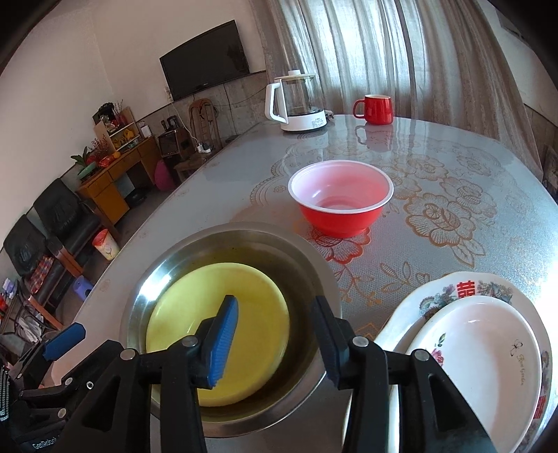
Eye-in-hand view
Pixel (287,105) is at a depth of 482mm.
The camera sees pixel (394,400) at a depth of 81mm.
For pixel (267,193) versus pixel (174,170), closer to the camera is pixel (267,193).
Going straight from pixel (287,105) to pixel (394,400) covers 606mm.
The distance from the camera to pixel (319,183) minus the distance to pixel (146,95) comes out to -1593mm.
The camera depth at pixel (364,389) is 50mm.
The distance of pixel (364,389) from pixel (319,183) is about 245mm.
